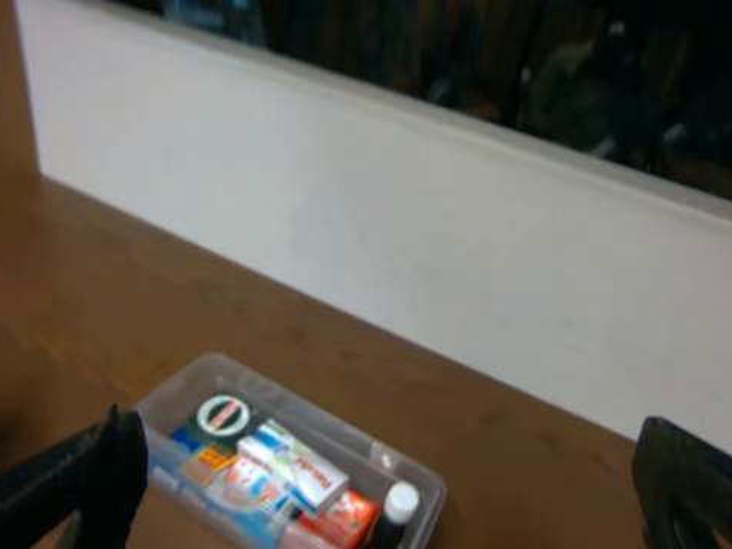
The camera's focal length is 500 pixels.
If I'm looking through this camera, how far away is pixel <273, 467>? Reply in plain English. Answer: Looks like 0.54m.
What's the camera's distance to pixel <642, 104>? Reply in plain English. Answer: 0.61m.
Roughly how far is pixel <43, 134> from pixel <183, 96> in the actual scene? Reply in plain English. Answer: Somewhere around 0.39m.
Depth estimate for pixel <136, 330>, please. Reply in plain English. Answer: Looks like 0.76m.
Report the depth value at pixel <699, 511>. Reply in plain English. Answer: The depth is 0.07m.
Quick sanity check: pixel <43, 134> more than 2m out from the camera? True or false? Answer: False.
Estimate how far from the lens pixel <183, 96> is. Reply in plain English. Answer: Approximately 0.83m.
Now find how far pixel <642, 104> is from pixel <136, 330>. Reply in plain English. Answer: That's roughly 0.77m.
